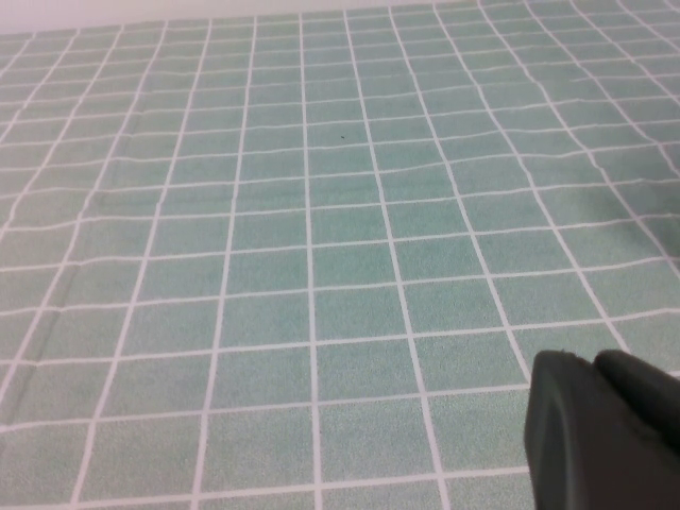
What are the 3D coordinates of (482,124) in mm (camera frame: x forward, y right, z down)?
(458, 104, -99)

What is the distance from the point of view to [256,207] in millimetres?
397

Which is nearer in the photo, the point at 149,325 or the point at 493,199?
the point at 149,325

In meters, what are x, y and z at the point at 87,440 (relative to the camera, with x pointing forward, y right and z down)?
(0.271, -0.104, 0.074)

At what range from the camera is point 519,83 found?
506 mm

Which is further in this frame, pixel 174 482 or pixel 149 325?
pixel 149 325

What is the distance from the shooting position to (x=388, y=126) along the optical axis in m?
0.466

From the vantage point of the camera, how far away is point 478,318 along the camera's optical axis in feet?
1.013

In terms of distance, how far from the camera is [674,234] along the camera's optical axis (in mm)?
347

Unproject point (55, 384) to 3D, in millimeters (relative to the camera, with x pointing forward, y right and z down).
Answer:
(297, -128, 55)

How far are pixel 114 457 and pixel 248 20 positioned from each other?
1.731 ft

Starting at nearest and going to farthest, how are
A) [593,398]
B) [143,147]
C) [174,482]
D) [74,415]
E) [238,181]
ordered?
[593,398], [174,482], [74,415], [238,181], [143,147]

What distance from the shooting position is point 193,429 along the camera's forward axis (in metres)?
0.271

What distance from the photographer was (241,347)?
1.001ft

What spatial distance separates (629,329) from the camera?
0.968 feet

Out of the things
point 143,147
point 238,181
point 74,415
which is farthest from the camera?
point 143,147

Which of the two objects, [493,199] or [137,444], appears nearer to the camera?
[137,444]

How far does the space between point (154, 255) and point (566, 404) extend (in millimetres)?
307

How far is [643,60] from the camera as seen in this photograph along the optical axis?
52.5cm

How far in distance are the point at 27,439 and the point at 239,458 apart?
0.093 metres

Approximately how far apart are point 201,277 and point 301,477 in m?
0.138

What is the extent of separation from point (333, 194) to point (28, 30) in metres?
0.496

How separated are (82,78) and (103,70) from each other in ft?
0.069
